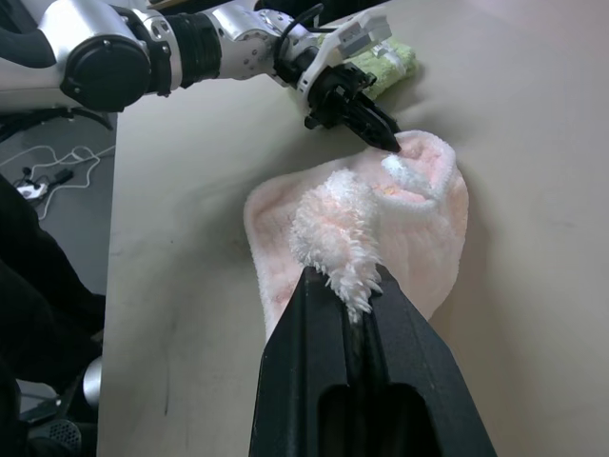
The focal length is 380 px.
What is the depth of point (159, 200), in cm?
42.7
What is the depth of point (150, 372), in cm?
29.5
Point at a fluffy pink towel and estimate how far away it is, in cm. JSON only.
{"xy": [303, 209], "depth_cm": 9.6}
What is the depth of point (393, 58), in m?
0.441
